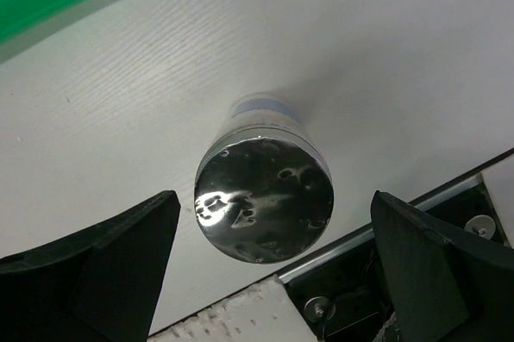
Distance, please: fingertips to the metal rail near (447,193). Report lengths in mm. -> 216
